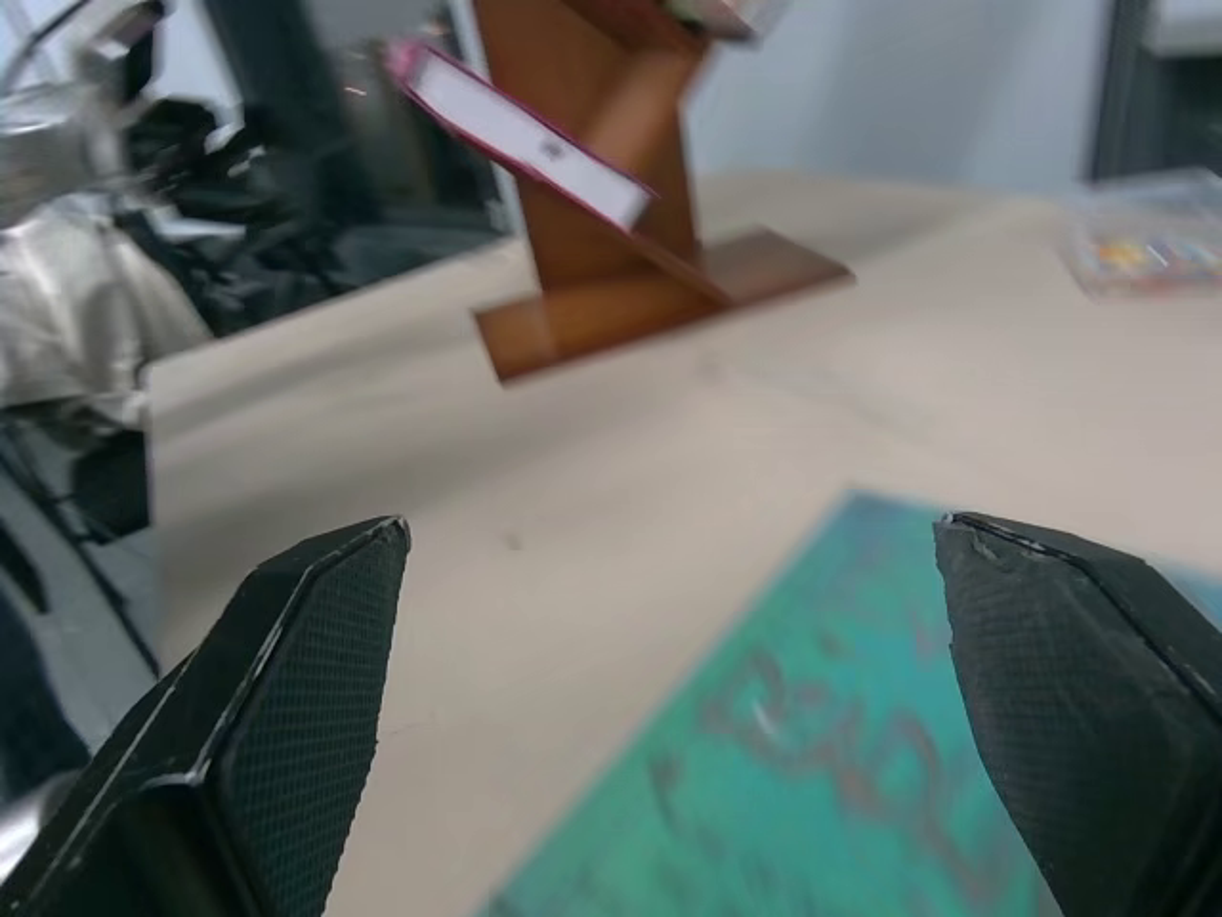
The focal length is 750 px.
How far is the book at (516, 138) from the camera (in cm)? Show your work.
Physical size ≈ 16.9 cm
Edge pixels: (390, 54), (637, 218)
Size in pixels = √((637 - 390)² + (218 - 54)²) = 296 px
Depth = focal length · physical size / size in pixels = 750 · 16.9 / 296 = 42.8 cm
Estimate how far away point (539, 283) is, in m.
0.686
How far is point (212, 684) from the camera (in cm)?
6.3
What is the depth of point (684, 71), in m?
0.507
